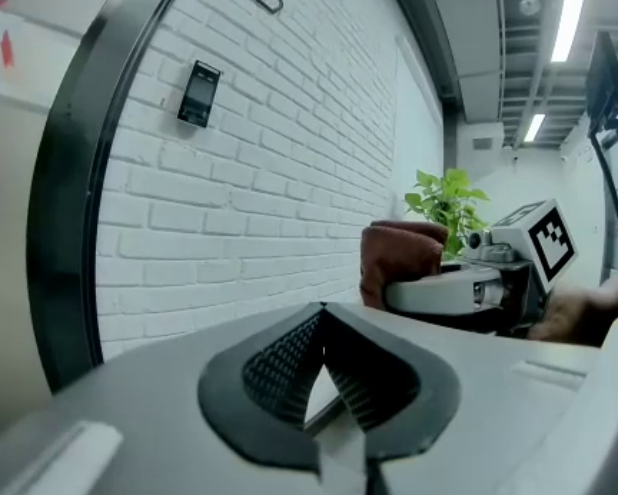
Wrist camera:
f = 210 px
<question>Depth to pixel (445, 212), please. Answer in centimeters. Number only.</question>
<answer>121.0</answer>
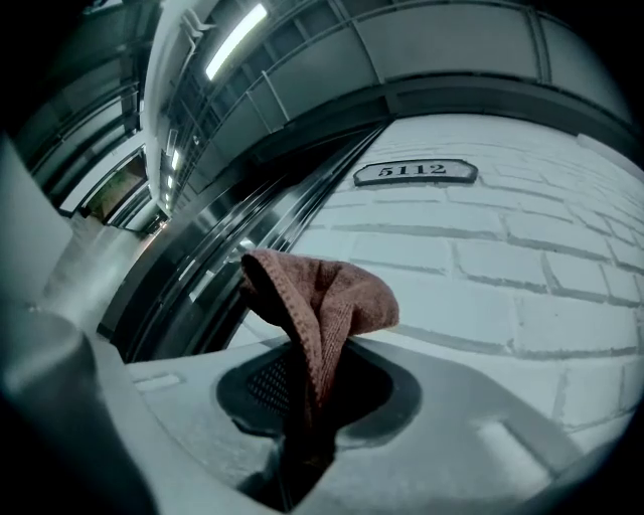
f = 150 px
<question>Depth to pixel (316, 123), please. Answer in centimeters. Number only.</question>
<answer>149.3</answer>
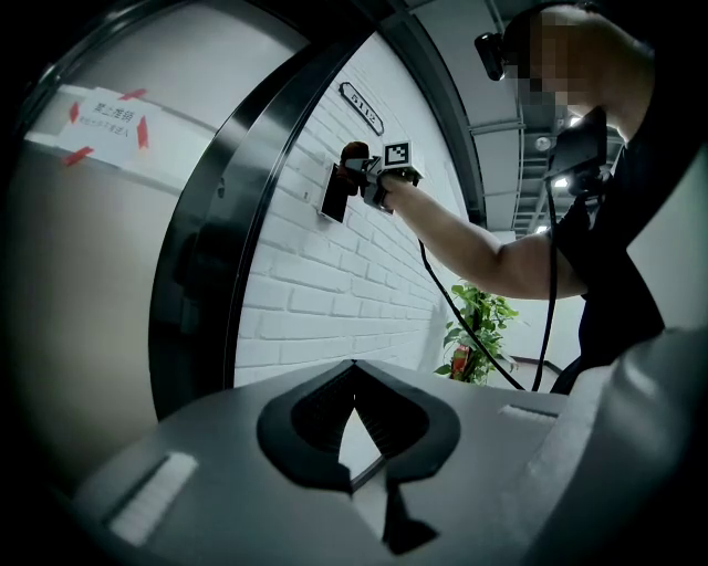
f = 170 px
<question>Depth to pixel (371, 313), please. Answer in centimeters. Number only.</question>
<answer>59.8</answer>
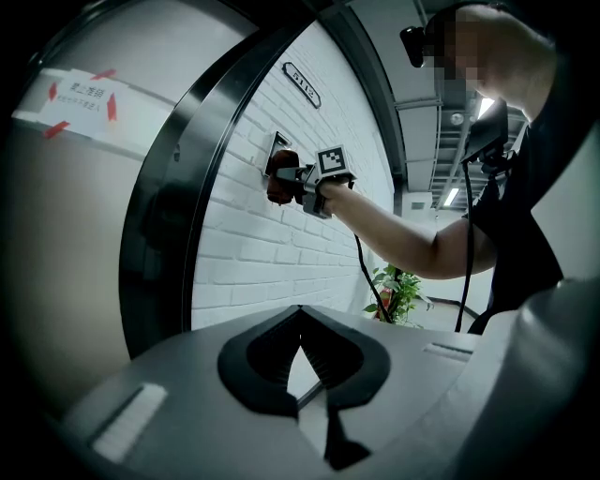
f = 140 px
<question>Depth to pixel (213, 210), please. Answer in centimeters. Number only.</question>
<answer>28.9</answer>
